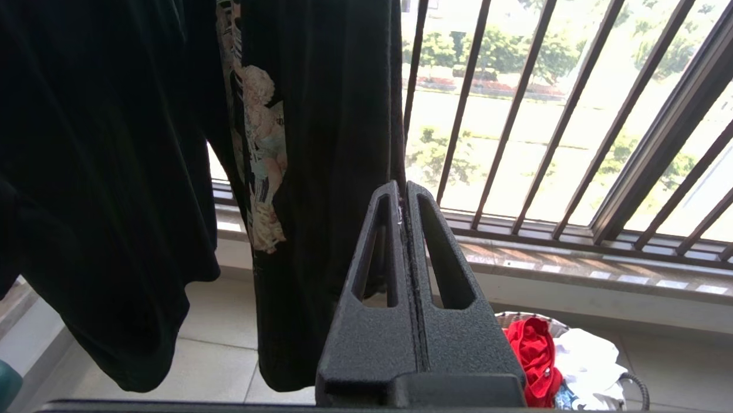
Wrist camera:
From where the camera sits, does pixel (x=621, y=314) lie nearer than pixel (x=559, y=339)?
Nope.

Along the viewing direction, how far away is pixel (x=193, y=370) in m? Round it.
About 1.17m.

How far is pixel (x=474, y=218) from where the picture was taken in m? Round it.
About 1.18m.

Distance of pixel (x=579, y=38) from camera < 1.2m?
Yep.

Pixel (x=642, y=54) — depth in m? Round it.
About 0.83m.

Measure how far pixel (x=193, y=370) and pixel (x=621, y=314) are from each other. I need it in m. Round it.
About 1.41m.

